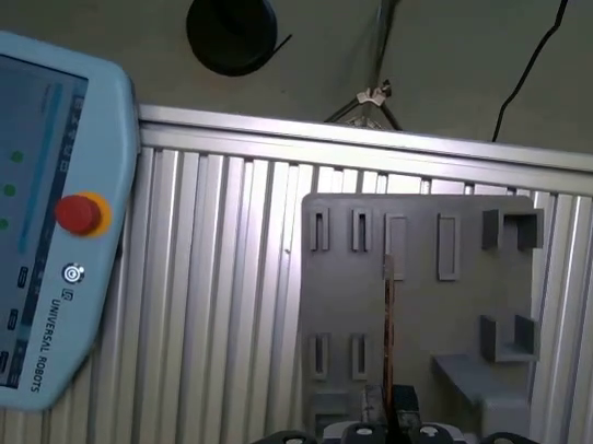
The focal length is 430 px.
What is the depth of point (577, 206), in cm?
39.5
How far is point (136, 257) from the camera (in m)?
0.38
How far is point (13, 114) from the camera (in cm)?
34.1
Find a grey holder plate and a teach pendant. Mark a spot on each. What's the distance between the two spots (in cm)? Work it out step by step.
Grey holder plate: at (437, 317), depth ≈ 38.7 cm
Teach pendant: at (43, 218), depth ≈ 34.7 cm
Difference in the image plane ≈ 33.8 cm
Depth difference = 38.7 - 34.7 = 4.0 cm
Total distance = sqrt(difference in the image plane^2 + depth difference^2) = sqrt(33.8^2 + 4.0^2) = 34.0 cm
